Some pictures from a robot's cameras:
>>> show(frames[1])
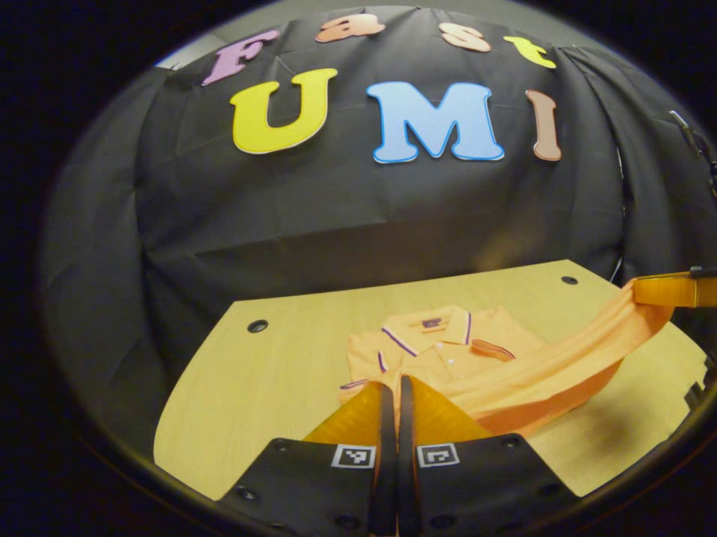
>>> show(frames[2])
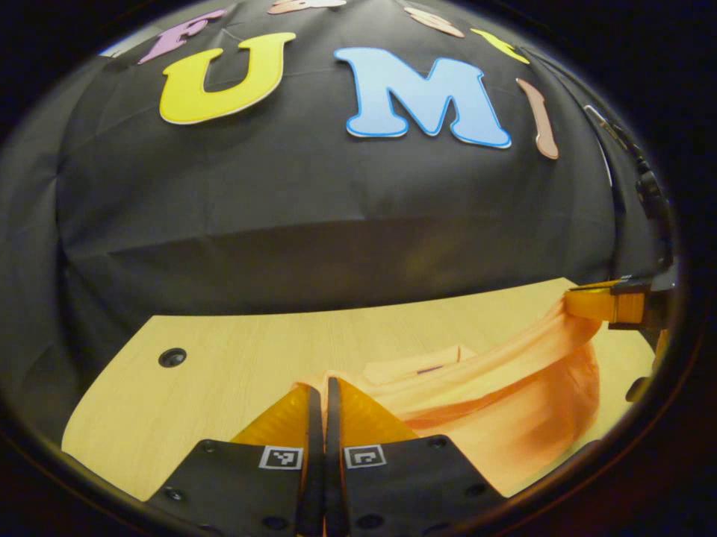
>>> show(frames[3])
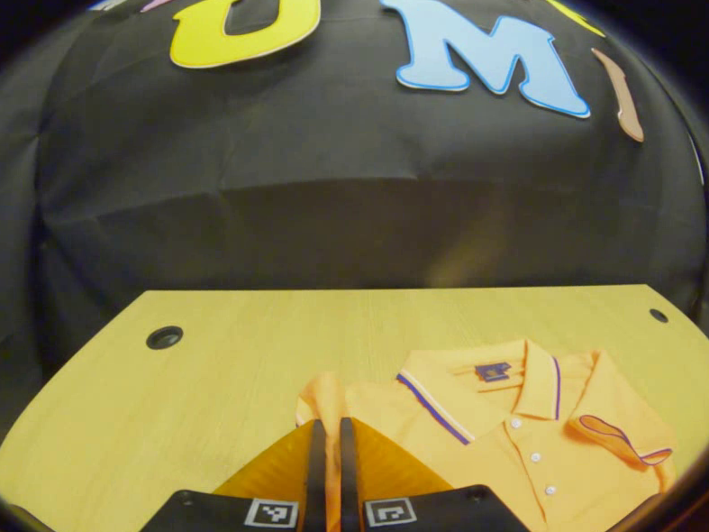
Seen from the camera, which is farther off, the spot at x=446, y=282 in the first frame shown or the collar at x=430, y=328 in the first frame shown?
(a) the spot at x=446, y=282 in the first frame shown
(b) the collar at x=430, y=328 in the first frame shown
a

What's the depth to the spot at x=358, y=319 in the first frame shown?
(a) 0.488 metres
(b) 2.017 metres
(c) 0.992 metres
a

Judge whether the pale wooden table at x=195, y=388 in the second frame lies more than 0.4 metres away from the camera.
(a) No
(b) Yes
a

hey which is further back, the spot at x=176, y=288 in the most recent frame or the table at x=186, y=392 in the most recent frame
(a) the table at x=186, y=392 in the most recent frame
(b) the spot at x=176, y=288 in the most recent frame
b

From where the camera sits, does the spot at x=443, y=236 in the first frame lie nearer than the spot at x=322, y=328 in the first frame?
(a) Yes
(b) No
b

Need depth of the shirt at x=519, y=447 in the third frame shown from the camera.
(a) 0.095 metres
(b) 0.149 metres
b

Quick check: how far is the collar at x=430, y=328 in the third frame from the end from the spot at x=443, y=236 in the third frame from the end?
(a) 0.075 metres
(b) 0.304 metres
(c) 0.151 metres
b

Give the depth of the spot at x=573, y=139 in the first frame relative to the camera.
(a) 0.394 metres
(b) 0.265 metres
a

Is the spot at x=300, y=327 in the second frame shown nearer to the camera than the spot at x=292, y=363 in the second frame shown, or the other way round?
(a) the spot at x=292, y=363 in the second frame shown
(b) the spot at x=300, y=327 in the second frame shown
a

